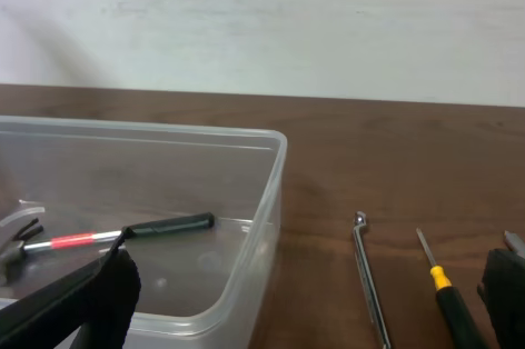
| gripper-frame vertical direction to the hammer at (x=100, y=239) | down |
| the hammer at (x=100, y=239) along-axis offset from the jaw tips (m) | 0.196 |
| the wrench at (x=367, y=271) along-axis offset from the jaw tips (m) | 0.162 |
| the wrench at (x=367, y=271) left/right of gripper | right |
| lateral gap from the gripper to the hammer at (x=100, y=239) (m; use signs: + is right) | -0.194 |
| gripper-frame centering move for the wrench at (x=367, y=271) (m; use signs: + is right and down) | (0.050, 0.151) |
